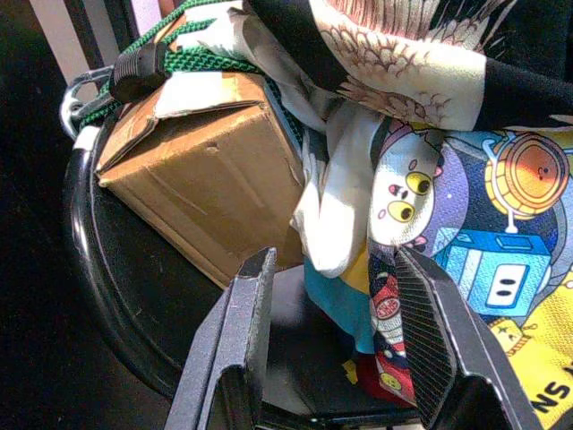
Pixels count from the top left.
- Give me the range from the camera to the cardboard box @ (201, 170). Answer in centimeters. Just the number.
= 20.5
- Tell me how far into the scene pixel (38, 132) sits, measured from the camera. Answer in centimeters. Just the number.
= 25.4
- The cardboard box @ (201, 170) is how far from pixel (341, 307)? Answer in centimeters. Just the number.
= 12.8
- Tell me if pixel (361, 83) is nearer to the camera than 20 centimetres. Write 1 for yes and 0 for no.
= 1
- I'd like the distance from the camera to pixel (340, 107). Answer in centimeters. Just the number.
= 21.7
